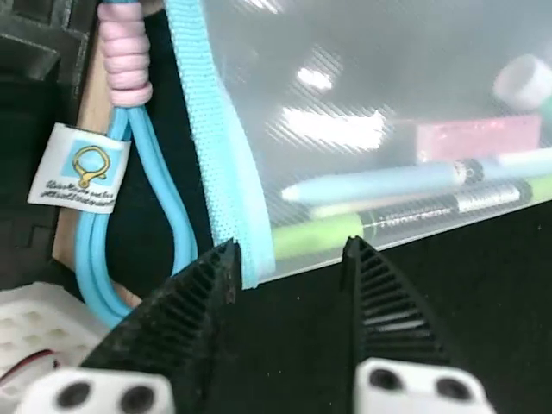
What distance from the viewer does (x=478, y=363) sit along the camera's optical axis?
22.1 cm

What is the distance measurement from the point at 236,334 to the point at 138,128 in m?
0.105

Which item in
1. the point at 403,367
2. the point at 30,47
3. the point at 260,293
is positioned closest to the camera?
the point at 403,367

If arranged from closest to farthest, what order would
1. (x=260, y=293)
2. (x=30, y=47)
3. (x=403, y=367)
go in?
(x=403, y=367), (x=30, y=47), (x=260, y=293)

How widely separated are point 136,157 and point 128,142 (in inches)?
0.48

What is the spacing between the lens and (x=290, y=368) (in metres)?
0.195

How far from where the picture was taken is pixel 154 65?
0.484ft

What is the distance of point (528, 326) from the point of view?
0.730ft

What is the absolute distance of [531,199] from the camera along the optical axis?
188 millimetres

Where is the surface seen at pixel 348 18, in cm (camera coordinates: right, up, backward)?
(3.2, 7.6, -16.3)

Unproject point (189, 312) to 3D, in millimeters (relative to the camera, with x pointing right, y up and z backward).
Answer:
(-21, -28, -99)

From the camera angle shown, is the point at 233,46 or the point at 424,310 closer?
the point at 424,310

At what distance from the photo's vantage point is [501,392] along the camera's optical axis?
231 millimetres

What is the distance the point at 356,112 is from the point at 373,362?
0.377 ft

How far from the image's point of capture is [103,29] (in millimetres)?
129

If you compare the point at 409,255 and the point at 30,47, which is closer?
the point at 30,47

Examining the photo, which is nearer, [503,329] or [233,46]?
[233,46]

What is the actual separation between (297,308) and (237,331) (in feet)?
0.100

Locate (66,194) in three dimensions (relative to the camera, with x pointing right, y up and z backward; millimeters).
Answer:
(-71, 2, -137)

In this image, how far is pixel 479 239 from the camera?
0.198 m

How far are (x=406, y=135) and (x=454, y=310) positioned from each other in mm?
99

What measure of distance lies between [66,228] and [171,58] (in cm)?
7.7

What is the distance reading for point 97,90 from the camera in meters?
0.145
